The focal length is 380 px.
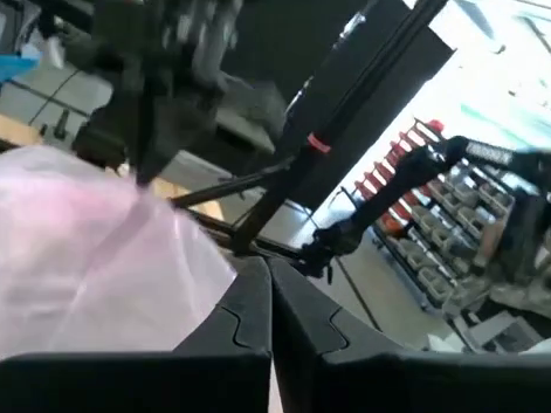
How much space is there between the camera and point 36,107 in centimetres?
209.5

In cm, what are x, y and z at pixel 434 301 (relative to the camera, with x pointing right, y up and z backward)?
(137.1, -82.5, -341.5)

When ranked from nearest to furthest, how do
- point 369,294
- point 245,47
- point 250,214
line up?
point 250,214 < point 245,47 < point 369,294

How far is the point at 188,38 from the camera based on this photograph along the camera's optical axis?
10.21 inches

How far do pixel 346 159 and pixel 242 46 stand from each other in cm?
139.4

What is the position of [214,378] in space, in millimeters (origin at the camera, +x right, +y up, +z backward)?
(-6, -16, -34)

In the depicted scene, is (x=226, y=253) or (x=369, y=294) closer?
(x=226, y=253)

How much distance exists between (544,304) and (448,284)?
1410mm

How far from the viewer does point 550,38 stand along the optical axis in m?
4.588

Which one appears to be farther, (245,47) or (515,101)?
(515,101)

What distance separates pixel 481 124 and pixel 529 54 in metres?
0.947

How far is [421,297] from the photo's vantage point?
3.498 m

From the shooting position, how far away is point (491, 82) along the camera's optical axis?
4.804 meters

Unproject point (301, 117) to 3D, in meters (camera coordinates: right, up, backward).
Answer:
(0.189, 0.679, -2.935)

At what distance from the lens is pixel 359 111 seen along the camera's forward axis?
73.1cm

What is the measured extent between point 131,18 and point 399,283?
145.84 inches

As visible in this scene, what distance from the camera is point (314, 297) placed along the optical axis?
78 mm

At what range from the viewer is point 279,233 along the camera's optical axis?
114.57 inches

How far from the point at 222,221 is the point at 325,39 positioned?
2142 mm

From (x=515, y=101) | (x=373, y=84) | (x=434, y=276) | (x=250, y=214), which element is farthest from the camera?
(x=515, y=101)

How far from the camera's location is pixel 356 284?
3060 millimetres

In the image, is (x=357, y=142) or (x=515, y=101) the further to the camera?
(x=515, y=101)

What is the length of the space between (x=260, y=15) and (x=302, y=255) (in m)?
1.959
